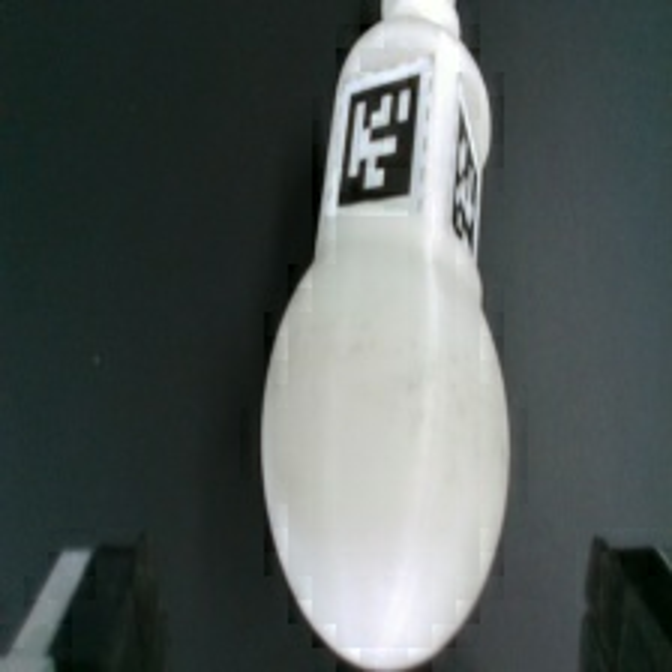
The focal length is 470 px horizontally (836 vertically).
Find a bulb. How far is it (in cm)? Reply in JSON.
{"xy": [385, 427], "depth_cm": 9.1}
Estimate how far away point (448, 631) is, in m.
0.10
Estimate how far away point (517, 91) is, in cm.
16.8
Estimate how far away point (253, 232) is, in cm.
15.5
